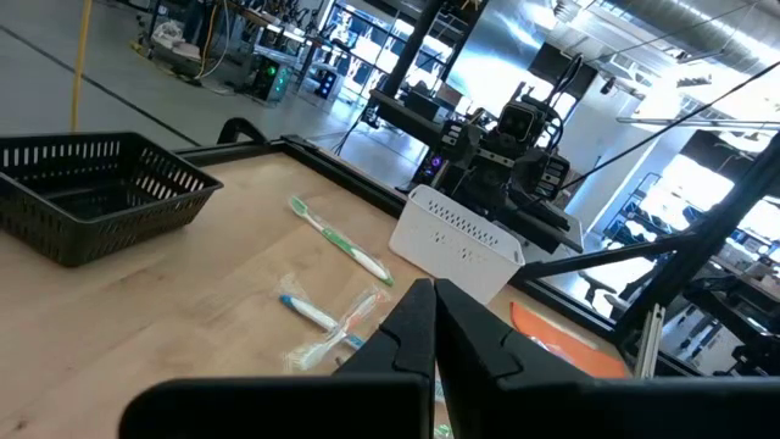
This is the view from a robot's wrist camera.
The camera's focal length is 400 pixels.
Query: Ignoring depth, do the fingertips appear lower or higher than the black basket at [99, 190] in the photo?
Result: lower
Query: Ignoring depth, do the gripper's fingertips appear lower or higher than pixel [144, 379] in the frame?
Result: higher
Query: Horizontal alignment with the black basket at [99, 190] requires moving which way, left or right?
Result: left
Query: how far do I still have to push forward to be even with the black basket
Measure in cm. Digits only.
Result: 26.0
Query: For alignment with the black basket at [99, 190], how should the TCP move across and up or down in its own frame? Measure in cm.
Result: left by 28.9, then down by 4.2
